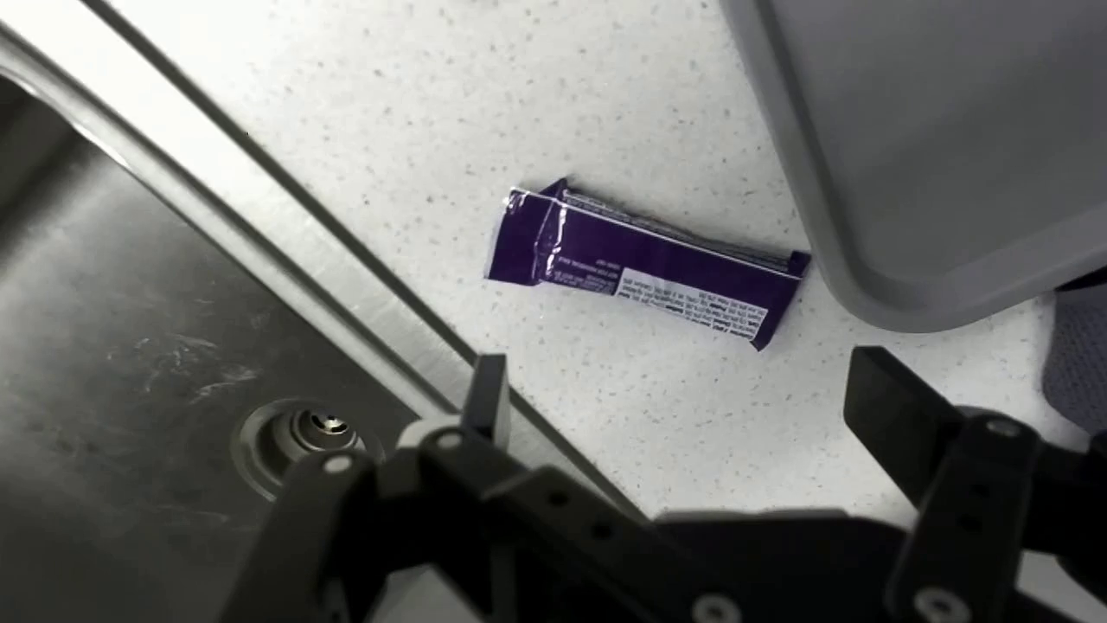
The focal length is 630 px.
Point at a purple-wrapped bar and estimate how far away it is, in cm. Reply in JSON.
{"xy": [648, 264], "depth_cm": 26.8}
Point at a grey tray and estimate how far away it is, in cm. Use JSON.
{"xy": [961, 131], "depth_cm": 26.5}
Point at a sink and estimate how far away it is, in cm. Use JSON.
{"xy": [174, 347], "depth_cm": 44.8}
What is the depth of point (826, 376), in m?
0.32
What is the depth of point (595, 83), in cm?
25.4
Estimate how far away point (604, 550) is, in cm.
7.8
